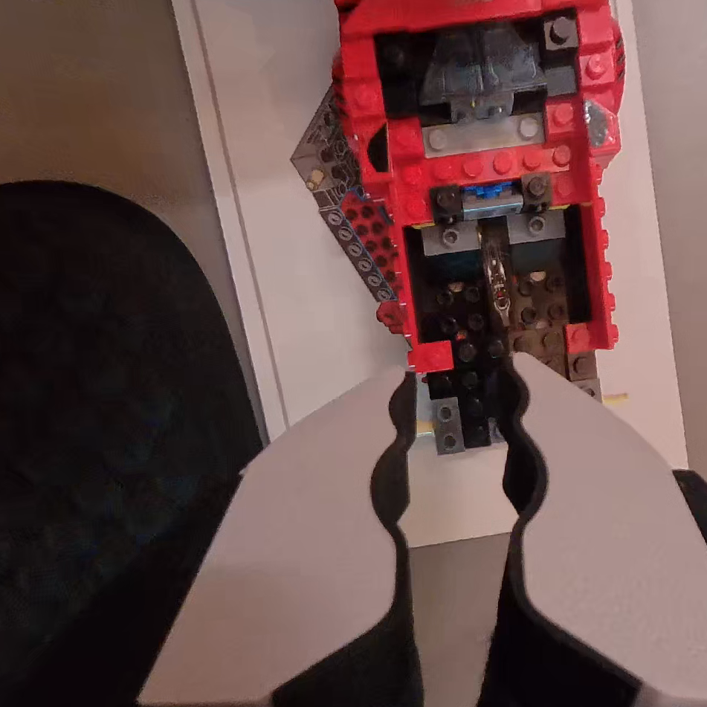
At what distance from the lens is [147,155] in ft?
0.642

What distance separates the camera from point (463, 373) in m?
0.168

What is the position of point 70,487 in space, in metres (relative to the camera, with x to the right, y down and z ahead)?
(-0.077, 0.040, 0.185)

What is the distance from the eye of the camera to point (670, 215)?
6.63 inches

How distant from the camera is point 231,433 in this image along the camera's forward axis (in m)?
0.185

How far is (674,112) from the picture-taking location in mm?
167

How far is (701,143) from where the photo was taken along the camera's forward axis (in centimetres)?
16.6

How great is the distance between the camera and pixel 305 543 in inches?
3.24

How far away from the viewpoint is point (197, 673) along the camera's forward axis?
2.63 inches

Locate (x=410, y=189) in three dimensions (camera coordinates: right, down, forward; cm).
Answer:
(1.7, -4.3, 16.5)

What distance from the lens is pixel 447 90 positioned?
0.495ft
